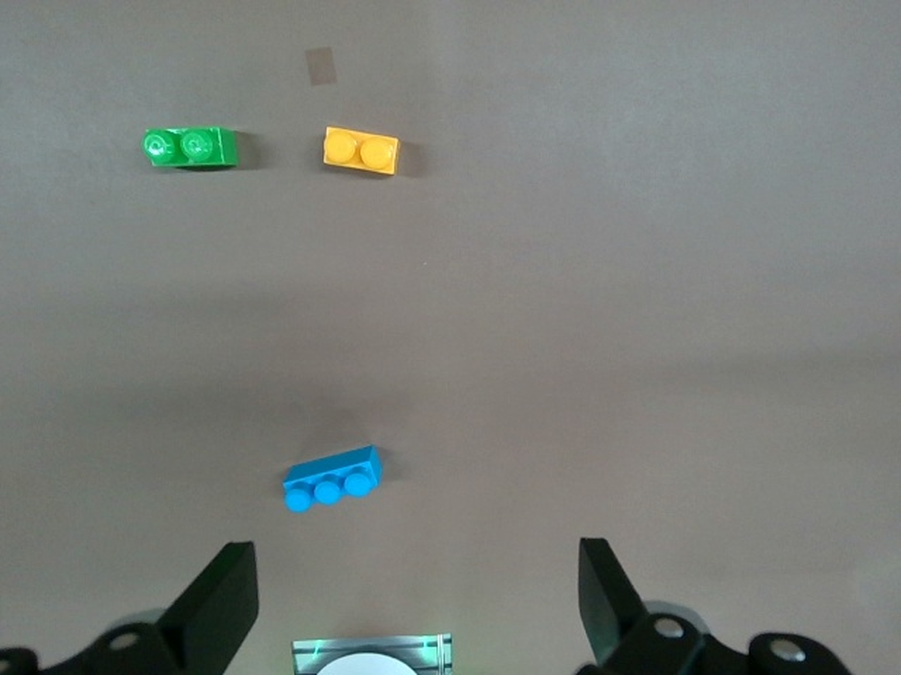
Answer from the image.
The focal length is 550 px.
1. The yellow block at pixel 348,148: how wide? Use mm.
30 millimetres
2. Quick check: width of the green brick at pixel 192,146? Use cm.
3.1 centimetres
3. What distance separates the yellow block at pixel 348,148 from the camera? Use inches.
18.5 inches
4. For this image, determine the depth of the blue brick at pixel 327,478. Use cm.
55.6 centimetres
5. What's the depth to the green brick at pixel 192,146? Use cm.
45.6 centimetres
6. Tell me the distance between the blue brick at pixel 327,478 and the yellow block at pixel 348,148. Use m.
0.321 metres
